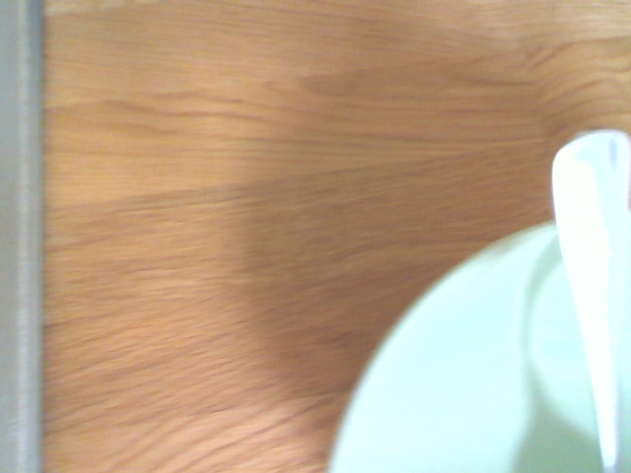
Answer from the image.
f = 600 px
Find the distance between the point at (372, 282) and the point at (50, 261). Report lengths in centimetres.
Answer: 13.9 cm.
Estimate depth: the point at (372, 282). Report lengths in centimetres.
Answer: 26.1 cm.
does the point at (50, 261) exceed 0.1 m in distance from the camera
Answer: Yep.
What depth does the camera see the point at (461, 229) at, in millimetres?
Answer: 268 mm.
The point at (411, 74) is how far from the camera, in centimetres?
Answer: 28.5 cm.
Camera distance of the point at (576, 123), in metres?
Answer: 0.282 m.
